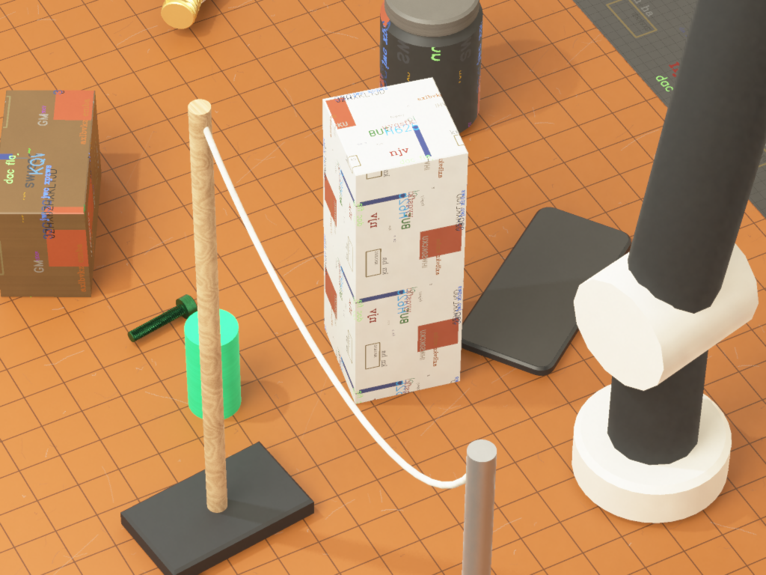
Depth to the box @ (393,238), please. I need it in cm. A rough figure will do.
199
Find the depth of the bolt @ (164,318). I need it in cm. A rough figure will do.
213
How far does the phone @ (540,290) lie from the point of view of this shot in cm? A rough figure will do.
215
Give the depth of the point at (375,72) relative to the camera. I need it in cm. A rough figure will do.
231
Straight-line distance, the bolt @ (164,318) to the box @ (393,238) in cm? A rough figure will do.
21
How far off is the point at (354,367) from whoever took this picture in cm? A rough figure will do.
206
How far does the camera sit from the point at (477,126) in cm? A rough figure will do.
228
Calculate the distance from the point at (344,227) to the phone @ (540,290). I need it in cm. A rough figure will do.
20
